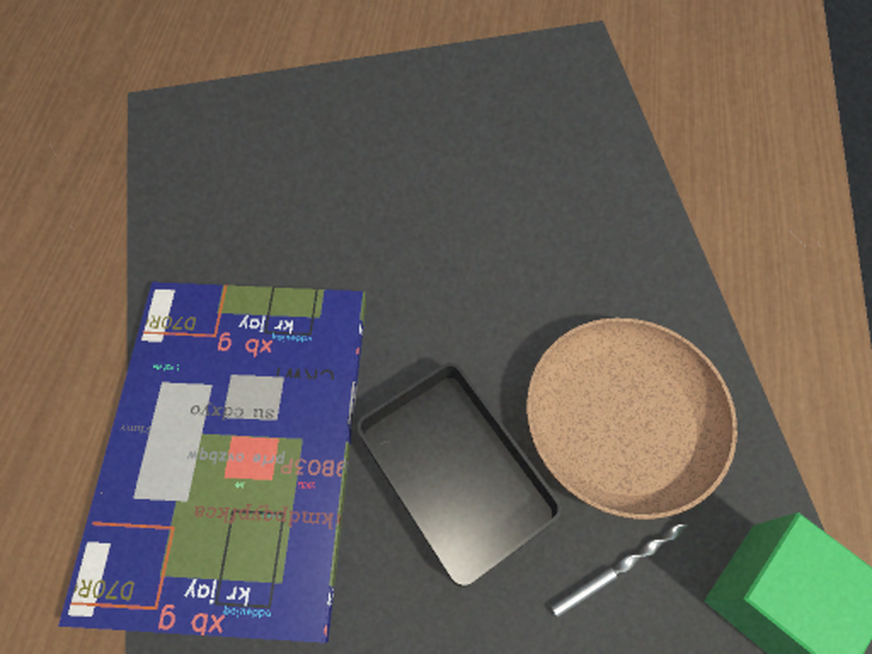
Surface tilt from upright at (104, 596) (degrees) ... 90°
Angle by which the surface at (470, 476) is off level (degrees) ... 0°
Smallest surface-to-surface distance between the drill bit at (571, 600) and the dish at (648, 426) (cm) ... 0.9 cm
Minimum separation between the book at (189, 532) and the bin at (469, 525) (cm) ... 0.5 cm
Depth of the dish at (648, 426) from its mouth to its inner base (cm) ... 1.7 cm
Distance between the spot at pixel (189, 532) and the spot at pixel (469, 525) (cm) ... 13.5 cm
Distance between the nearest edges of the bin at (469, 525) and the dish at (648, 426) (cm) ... 0.5 cm
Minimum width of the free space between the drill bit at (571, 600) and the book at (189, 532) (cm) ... 10.2 cm
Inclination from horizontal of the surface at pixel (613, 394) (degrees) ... 0°
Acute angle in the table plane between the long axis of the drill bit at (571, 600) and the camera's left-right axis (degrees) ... 30°
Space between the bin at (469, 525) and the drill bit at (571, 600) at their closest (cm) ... 2.9 cm
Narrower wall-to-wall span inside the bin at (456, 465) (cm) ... 5.8 cm
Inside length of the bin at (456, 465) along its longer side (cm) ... 9.0 cm
